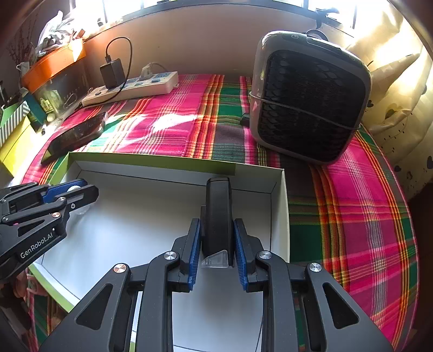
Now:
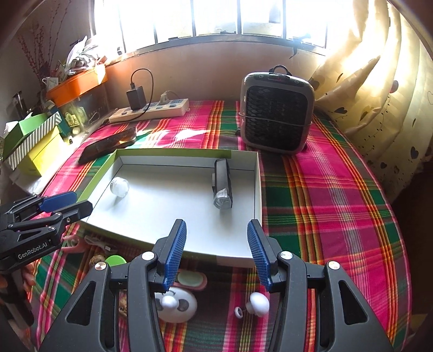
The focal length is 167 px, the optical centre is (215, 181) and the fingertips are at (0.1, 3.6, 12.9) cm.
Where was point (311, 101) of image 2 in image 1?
[368, 91]
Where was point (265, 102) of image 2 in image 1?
[297, 80]
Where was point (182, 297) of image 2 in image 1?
out of view
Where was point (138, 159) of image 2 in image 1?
[99, 166]
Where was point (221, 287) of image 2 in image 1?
out of view
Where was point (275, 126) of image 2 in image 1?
[308, 122]
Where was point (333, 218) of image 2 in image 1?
[366, 271]
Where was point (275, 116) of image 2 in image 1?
[311, 106]
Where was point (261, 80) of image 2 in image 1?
[294, 42]
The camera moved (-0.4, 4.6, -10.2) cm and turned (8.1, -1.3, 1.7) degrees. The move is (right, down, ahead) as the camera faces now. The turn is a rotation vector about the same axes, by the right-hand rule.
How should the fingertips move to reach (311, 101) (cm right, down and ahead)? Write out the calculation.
Match in image 1: (368, 91)
Lens distortion: too large to triangulate
Depth: about 19.3 cm
Right of the camera: about 14.1 cm
Down from the camera: about -11.7 cm
Offset = (right, down, depth) - fingertips = (14.1, -11.7, 19.3) - (0.1, 3.6, 12.9) = (14.0, -15.3, 6.4) cm
Between the fingers? no
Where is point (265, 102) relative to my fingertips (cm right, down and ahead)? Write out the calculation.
Match in image 1: (297, 80)
Lens distortion: too large to triangulate
Depth: about 21.9 cm
Right of the camera: about 7.4 cm
Down from the camera: about -11.7 cm
Offset = (right, down, depth) - fingertips = (7.4, -11.7, 21.9) - (0.1, 3.6, 12.9) = (7.3, -15.3, 9.0) cm
Between the fingers? no
